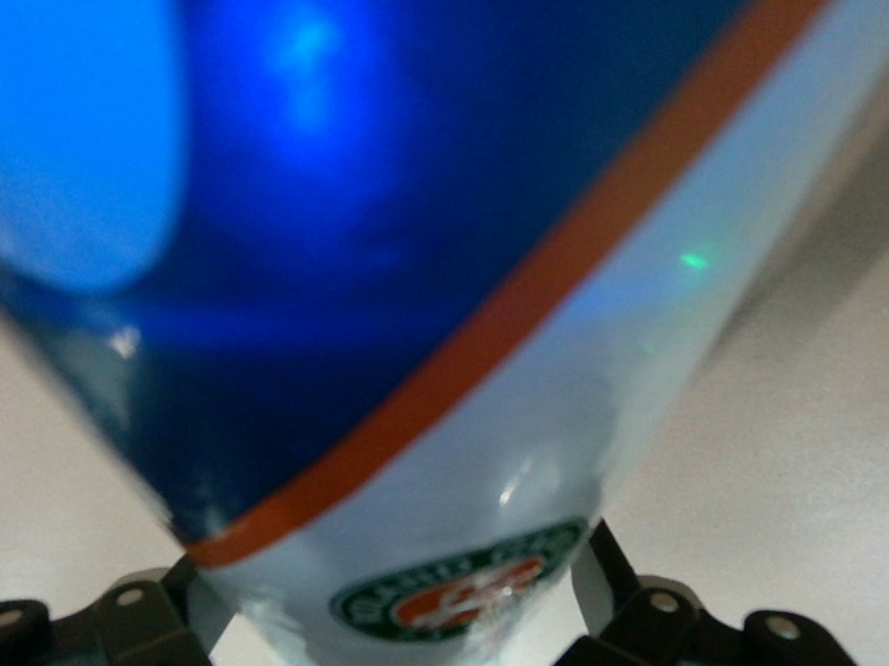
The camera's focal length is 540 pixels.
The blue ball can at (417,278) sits 87 millimeters from the gripper's fingertips.
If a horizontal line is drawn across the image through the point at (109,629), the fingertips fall above it.
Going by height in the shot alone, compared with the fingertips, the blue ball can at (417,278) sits higher.
